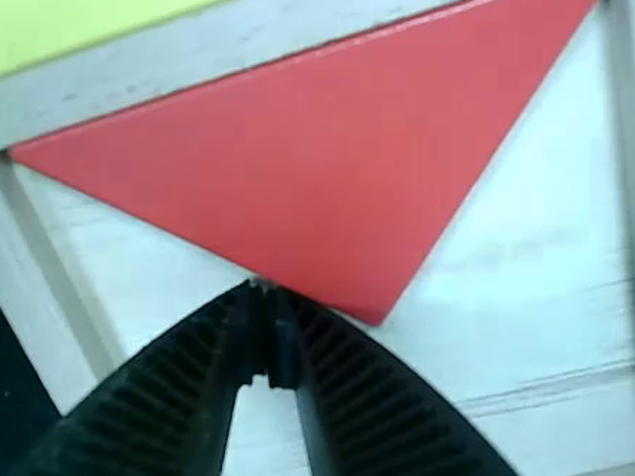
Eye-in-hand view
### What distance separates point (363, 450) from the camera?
9.0 centimetres

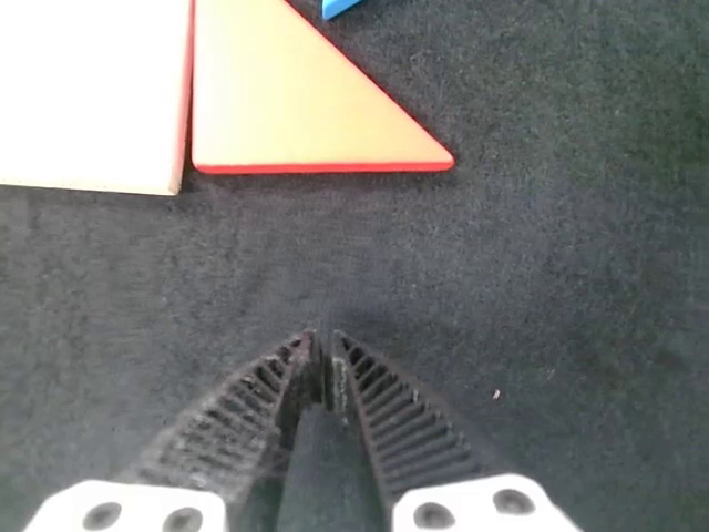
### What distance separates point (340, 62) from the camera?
14.6 centimetres

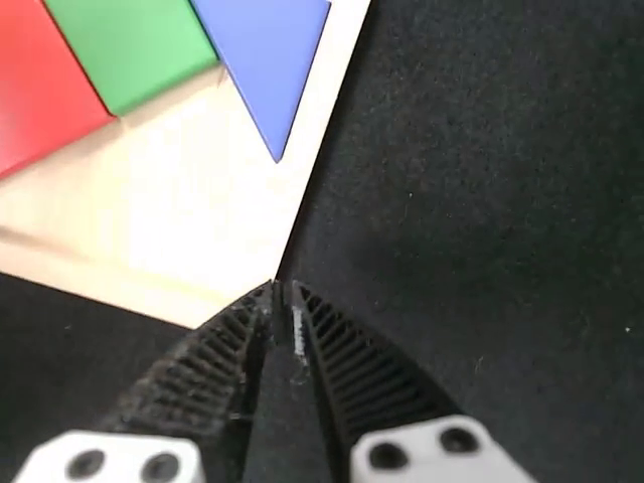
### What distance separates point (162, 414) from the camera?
8.4 centimetres

